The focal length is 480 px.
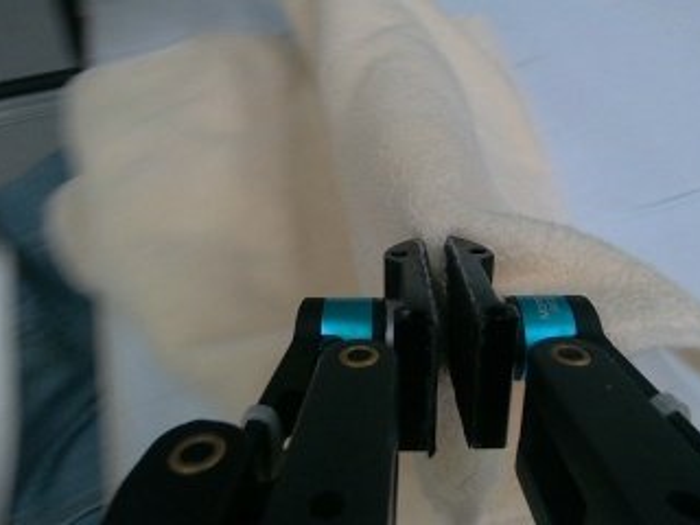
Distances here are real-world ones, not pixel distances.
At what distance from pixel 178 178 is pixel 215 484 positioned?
0.860 ft

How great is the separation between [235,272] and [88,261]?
85 millimetres

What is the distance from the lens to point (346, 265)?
24.4 centimetres

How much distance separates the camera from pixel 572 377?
2.45 inches

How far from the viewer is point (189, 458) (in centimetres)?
5.6

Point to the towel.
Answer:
[436,132]

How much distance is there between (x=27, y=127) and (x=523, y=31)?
1.306m

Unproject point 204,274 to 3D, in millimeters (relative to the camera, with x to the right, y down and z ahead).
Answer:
(-74, 6, 251)

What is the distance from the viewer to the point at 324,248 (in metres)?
0.251

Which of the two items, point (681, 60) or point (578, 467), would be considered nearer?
point (578, 467)

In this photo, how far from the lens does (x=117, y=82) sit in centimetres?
33.6

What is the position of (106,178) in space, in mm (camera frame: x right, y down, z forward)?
(-144, -50, 292)

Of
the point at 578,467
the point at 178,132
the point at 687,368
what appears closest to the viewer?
the point at 578,467

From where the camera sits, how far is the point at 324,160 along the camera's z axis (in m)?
0.281

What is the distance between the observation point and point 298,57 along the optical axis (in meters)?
0.331

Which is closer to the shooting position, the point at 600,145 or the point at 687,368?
the point at 687,368

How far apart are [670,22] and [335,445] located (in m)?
0.400

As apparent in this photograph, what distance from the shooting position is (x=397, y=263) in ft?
0.336
